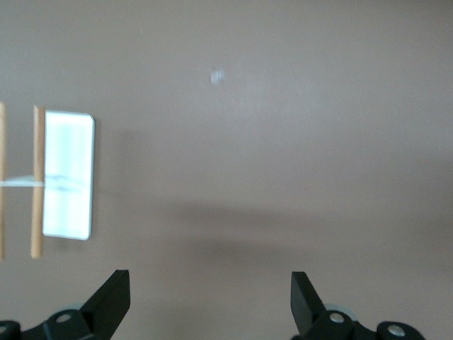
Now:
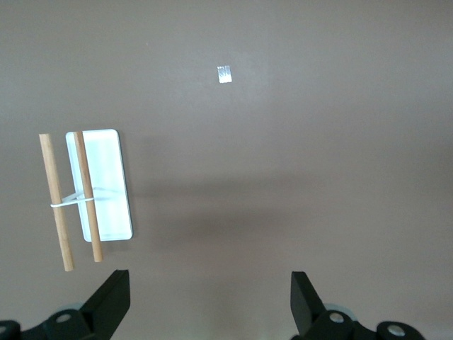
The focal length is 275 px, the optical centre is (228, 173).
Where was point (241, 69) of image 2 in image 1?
[237, 71]
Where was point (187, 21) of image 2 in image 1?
[186, 13]
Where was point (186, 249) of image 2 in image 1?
[145, 263]
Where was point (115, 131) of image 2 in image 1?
[91, 117]
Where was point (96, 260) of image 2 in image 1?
[33, 255]
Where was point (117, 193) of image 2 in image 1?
[82, 186]
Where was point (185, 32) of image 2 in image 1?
[183, 25]
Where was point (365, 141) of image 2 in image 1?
[368, 173]
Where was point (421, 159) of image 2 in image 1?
[434, 206]
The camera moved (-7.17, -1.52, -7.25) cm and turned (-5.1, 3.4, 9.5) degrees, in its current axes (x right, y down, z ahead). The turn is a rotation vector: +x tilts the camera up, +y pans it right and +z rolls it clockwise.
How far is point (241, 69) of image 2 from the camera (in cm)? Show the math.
In image 1: (237, 71)
Lens distortion: small
Corrected for the turn = (237, 71) rotated by (5.1, -3.4, -9.5) degrees = (201, 43)
Parallax in x = 201 − 241 = -40 px
Pixels from centre = 201 − 228 = -27 px
Depth = (focal length × move right − pixels from centre × move ahead) / parallax = (275 × (-7.17) − (-27) × (-7.25)) / (-40) = (-1971.75 − 195.75) / (-40) = -2167.5 / (-40) = 54.2 cm
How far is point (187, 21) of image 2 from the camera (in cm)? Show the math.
In image 1: (186, 13)
Lens distortion: small
Corrected for the turn = (186, 13) rotated by (5.1, -3.4, -9.5) degrees = (136, -13)
Parallax in x = 136 − 187 = -51 px
Pixels from centre = 136 − 228 = -92 px
Depth = (focal length × move right − pixels from centre × move ahead) / parallax = (275 × (-7.17) − (-92) × (-7.25)) / (-51) = (-1971.75 − 667) / (-51) = -2638.75 / (-51) = 51.7 cm
